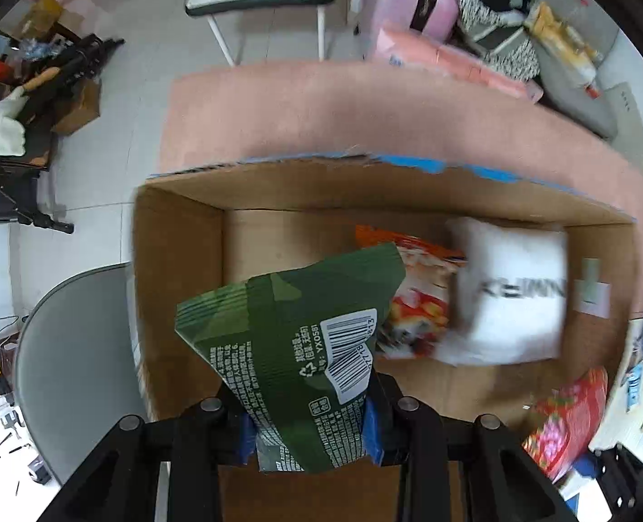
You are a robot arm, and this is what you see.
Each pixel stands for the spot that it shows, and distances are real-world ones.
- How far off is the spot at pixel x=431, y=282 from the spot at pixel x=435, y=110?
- About 15.1 cm.
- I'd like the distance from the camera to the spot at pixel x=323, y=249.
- About 20.4 cm.
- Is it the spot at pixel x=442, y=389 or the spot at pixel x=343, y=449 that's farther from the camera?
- The spot at pixel x=442, y=389.
